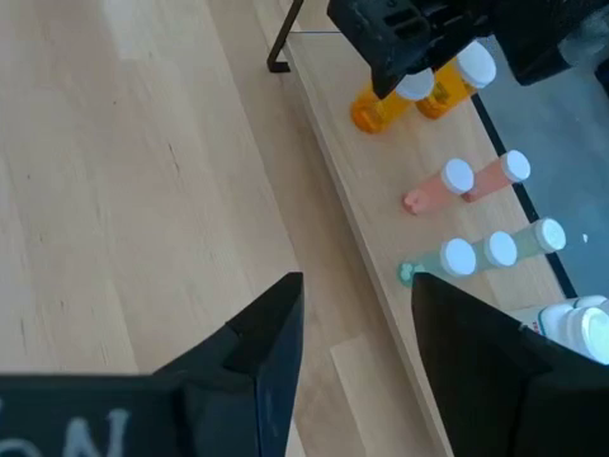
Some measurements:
which farther the spot at (213, 345) vs the spot at (303, 253) = the spot at (303, 253)
camera range to the spot at (358, 291) = 36.7 cm
depth of the spot at (582, 83) = 227.4 cm
direct distance the spot at (575, 345)–the spot at (392, 325) = 12.6 cm
straight-line distance the spot at (303, 253) to the spot at (213, 345) = 29.0 cm
d(the spot at (358, 291), the spot at (47, 202)) = 25.2 cm
